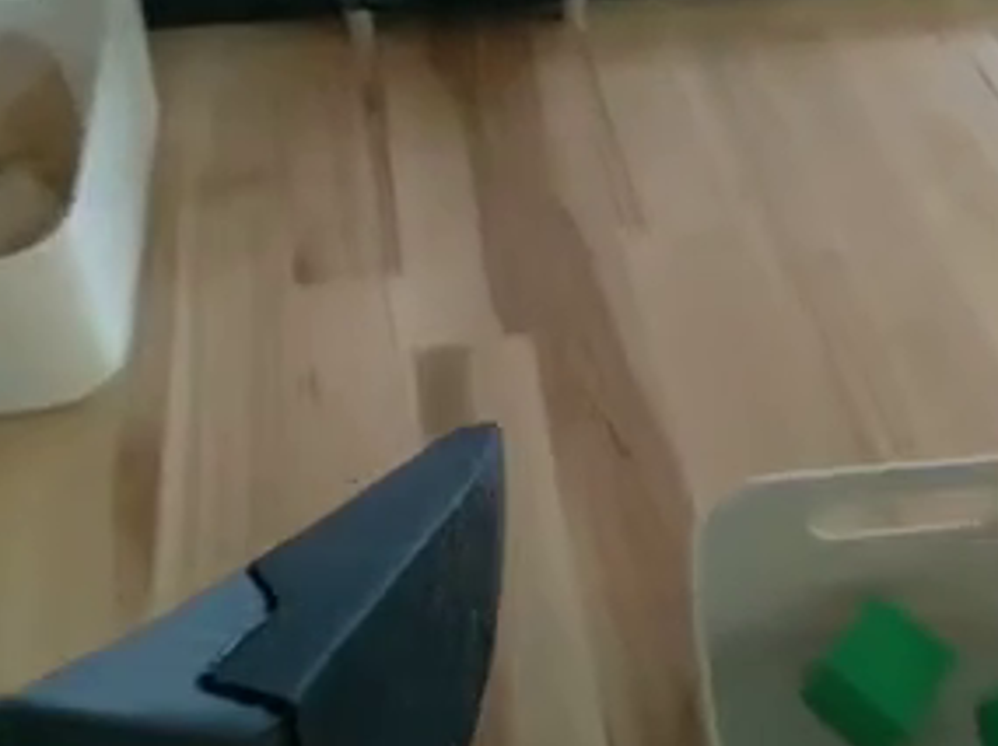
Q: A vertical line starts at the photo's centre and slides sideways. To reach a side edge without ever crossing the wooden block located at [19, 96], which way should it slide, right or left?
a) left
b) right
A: b) right
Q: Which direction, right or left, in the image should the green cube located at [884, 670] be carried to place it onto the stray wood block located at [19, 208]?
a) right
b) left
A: b) left
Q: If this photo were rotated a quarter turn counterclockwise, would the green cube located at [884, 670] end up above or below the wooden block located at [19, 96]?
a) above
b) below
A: a) above
